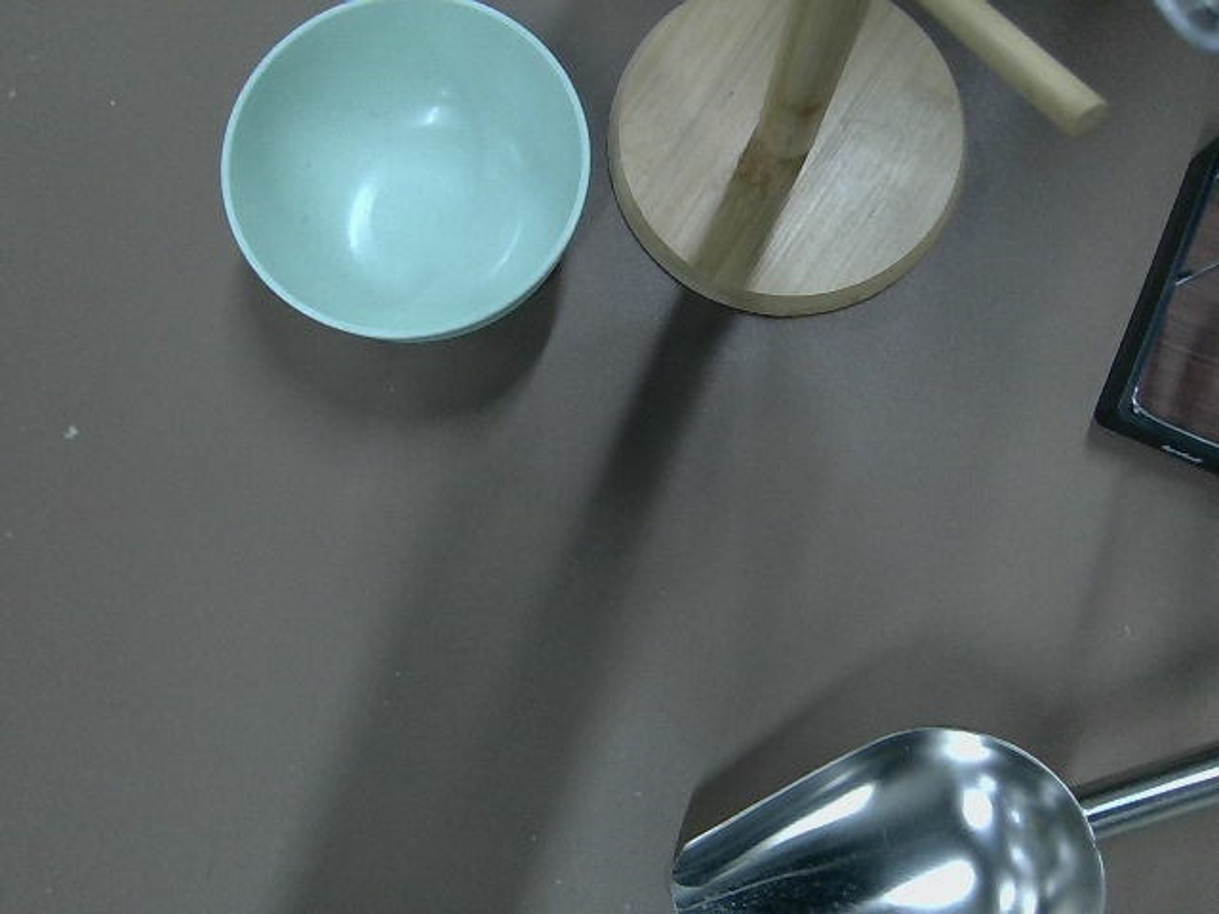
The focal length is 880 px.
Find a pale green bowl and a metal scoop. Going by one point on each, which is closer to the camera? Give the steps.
Pale green bowl: at (404, 160), depth ≈ 36.7 cm
Metal scoop: at (928, 819), depth ≈ 31.6 cm
Depths: 31.6 < 36.7
Answer: metal scoop
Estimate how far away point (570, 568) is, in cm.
35.3
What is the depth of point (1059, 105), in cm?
19.7
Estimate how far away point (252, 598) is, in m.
0.35
